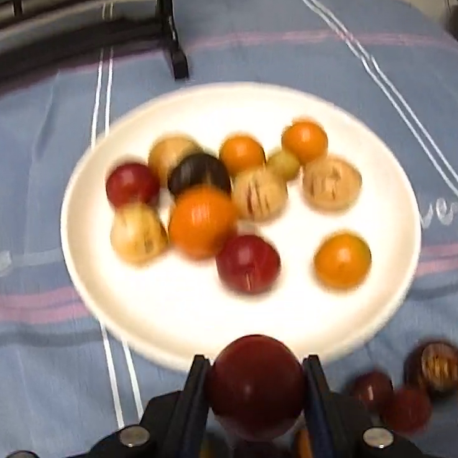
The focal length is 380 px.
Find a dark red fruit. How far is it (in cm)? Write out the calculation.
Location: (255, 384)
Edge pixels: (220, 352), (292, 424)
Size in pixels = √((292 - 220)² + (424 - 352)²) = 102 px
Real size ≈ 3.0 cm
Depth = focal length × real size / size in pixels = 380 × 3.0 / 102 = 11.2 cm
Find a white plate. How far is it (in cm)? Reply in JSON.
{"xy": [173, 309], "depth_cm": 24.0}
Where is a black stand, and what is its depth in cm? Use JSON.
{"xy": [107, 32], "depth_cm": 36.5}
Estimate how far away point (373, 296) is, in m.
0.238
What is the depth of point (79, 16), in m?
0.461
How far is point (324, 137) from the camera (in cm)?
28.8
